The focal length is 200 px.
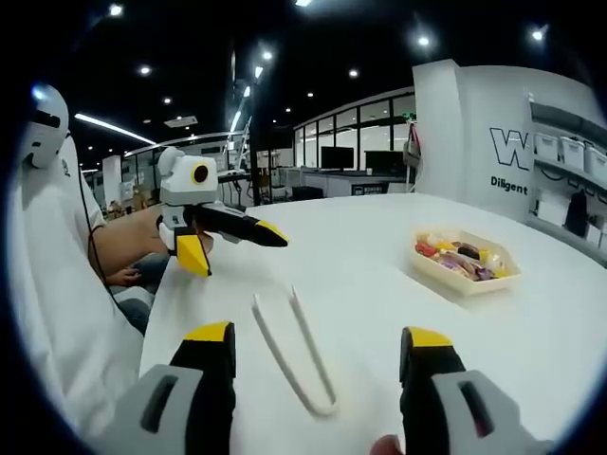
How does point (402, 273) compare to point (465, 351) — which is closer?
point (465, 351)

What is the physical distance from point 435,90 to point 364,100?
233.6cm

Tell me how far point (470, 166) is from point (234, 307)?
8.791 feet

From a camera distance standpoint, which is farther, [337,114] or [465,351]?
[337,114]

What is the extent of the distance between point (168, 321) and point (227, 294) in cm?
8.6

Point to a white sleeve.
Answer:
(57, 284)

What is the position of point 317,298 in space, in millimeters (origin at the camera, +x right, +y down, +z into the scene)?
(3, 71, 226)

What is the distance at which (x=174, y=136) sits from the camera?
389.3 centimetres

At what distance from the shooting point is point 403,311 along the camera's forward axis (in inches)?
7.68

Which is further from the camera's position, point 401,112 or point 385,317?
point 401,112

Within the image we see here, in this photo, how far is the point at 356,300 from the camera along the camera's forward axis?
0.726 feet

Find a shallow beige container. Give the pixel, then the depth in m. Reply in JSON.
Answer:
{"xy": [466, 262], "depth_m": 0.233}

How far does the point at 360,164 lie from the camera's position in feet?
14.226

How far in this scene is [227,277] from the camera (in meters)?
0.264

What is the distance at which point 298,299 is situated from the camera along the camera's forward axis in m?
0.212

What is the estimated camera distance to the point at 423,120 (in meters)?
2.027

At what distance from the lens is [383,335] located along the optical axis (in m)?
0.167

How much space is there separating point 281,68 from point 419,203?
11.801 feet

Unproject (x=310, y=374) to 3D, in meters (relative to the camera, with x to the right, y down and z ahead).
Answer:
(-0.003, 0.108, 0.130)
